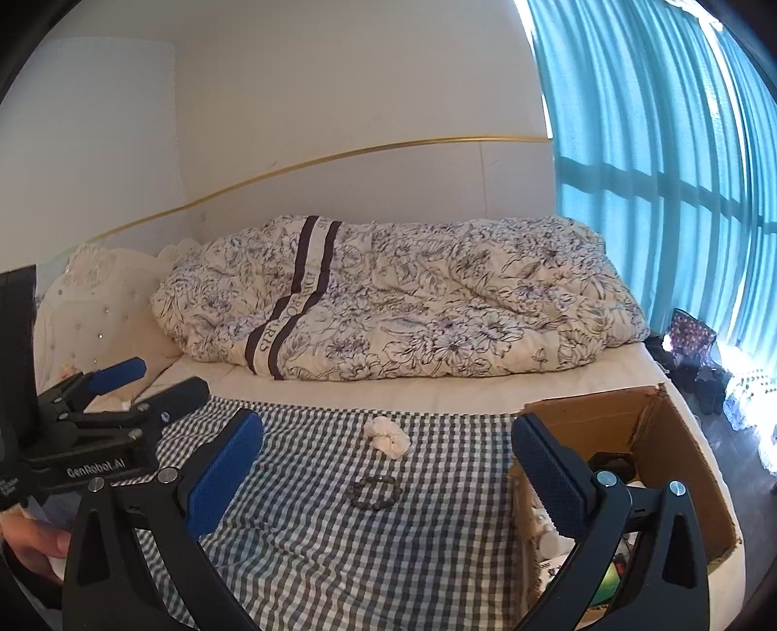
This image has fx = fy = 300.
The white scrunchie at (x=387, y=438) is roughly 2.2 inches across.
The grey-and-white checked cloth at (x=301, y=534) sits 14.0 inches from the camera.
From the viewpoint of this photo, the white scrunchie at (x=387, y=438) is 19.7 inches away.
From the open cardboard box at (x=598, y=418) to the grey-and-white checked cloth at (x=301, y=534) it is 18.0 inches.
